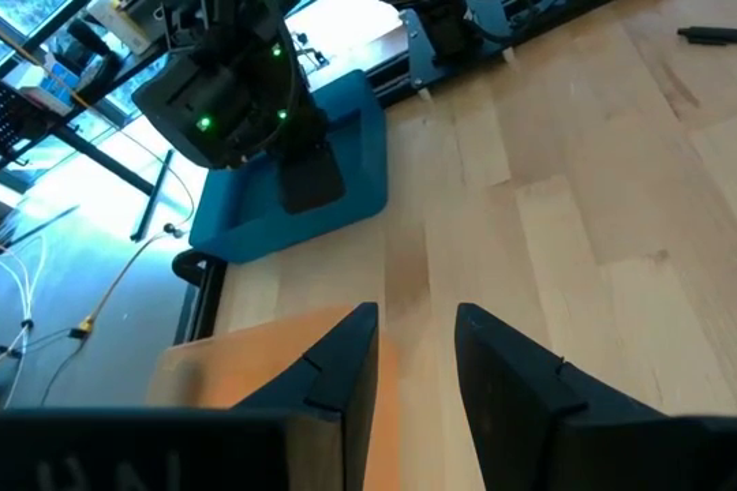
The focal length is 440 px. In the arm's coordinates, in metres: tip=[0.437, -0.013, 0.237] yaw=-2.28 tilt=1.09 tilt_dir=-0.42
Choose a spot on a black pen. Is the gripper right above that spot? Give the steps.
Black pen: pixel (717, 36)
Spot straight below the gripper: (585, 489)
Offset right in the image: about 0.206 m
Offset up in the image: about 0.327 m
Image right, in the arm's axes = (cos(yaw), sin(yaw)) = (cos(-2.28), sin(-2.28)) = (-0.651, -0.759)
Image up, in the arm's axes = (-sin(yaw), cos(yaw)) = (0.759, -0.651)
Move = offset right * image right + offset up * image up = 0.206 * (-0.651, -0.759) + 0.327 * (0.759, -0.651) = (0.114, -0.369) m
Target = tip + move = (0.437, -0.013) + (0.114, -0.369) = (0.551, -0.382) m
Length of the move = sqrt(0.114^2 + (-0.369)^2) = 0.386 m
Lined up (within 0.02 m)? 0.386 >= 0.02, so no
